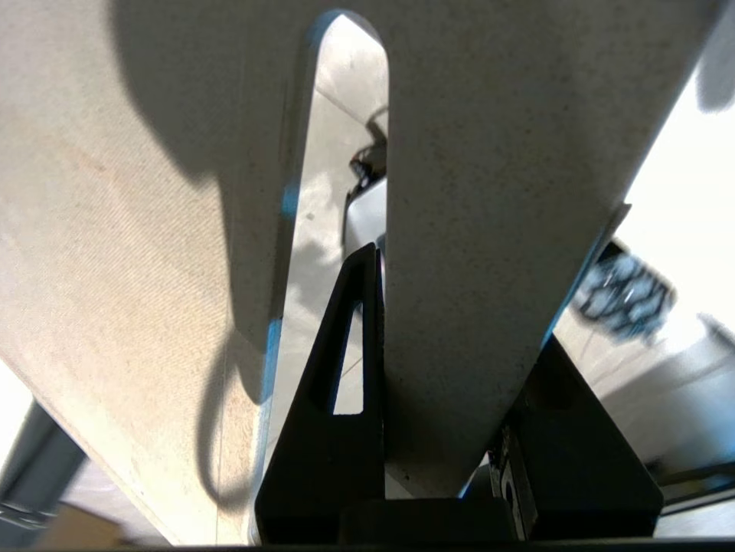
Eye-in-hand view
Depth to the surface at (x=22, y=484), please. ~614 mm
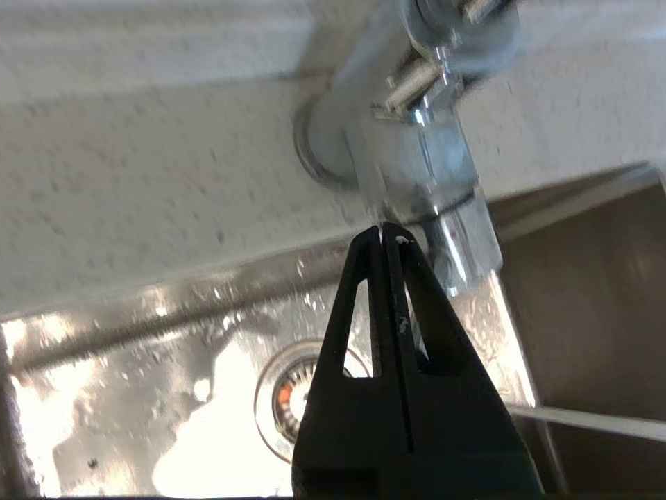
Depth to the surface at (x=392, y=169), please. ~158 mm
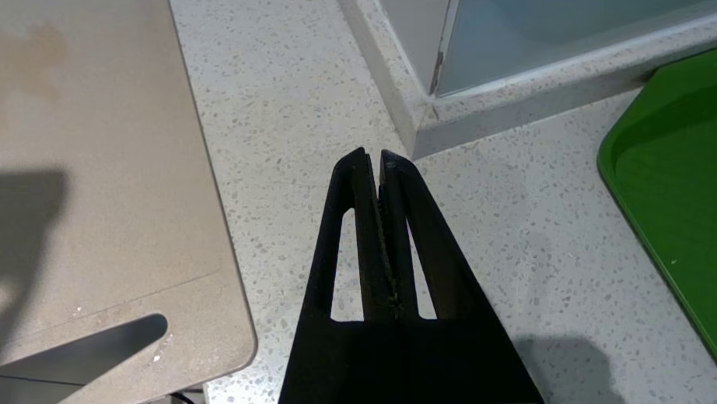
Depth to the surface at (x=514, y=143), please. ~354 mm
